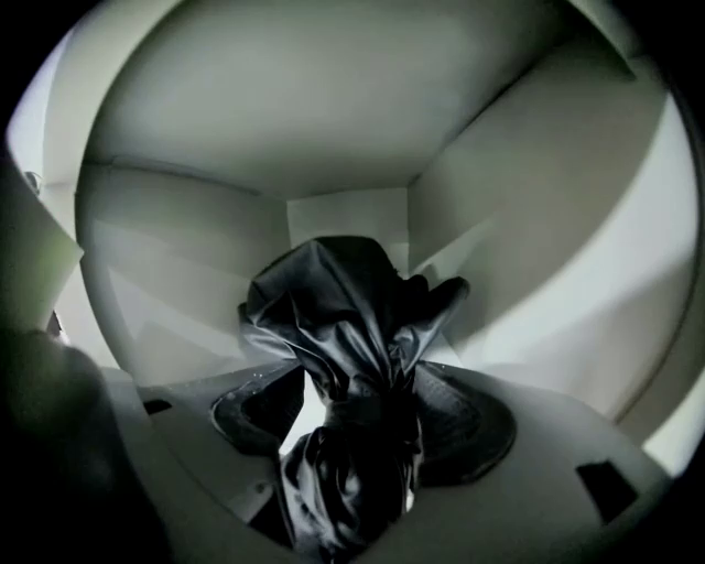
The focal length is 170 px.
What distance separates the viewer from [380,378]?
0.090 metres

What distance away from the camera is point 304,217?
1.235ft

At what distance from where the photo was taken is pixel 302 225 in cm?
38.0

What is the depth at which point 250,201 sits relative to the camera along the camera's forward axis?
0.257m

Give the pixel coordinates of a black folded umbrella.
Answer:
(342, 296)

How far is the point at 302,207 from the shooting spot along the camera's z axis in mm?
371

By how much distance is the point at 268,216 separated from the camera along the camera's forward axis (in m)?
0.307
